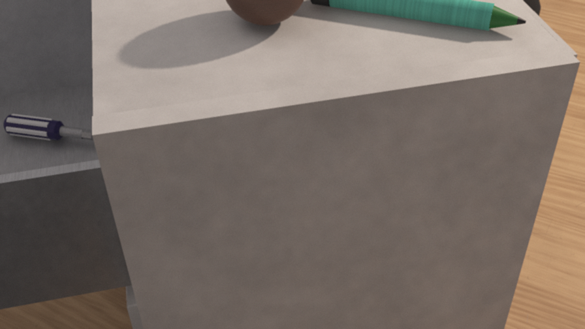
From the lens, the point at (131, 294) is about 52 centimeters away.
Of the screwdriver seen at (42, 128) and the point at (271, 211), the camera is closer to the point at (271, 211).
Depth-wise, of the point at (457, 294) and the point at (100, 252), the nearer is the point at (100, 252).
